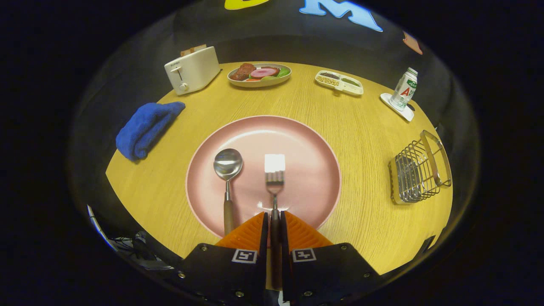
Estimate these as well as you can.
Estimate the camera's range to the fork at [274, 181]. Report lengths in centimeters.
It's roughly 17.8 cm from the lens.
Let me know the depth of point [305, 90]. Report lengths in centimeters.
It's roughly 33.1 cm from the lens.
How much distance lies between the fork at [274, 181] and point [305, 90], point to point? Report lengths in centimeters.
Looks like 30.2 cm.
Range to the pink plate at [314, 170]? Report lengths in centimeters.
Close to 18.5 cm.
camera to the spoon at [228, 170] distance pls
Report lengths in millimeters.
Close to 180 mm.
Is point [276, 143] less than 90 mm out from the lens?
no
